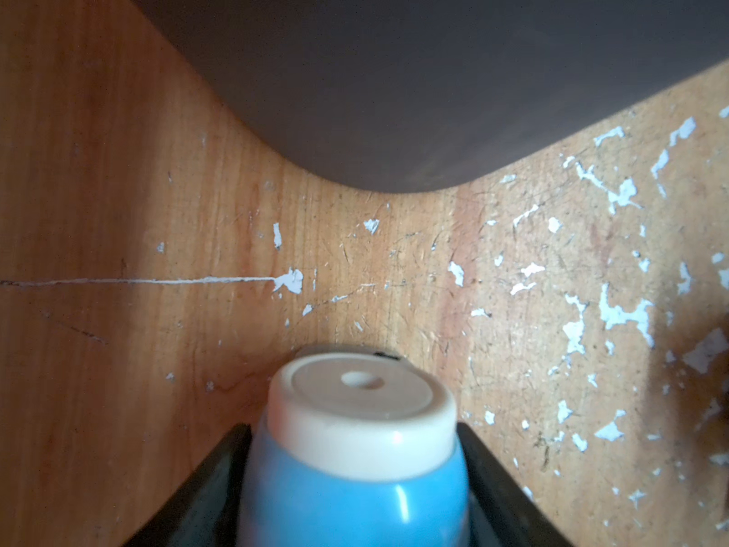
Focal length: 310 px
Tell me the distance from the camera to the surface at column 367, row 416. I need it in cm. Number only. 6.6
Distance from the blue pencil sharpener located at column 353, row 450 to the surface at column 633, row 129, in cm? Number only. 18.1
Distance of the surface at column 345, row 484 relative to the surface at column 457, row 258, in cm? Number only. 10.4
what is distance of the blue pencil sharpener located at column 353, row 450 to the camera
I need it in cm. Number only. 6.2
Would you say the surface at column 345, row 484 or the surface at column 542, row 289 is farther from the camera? surface at column 542, row 289
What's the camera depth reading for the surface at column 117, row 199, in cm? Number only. 13.3
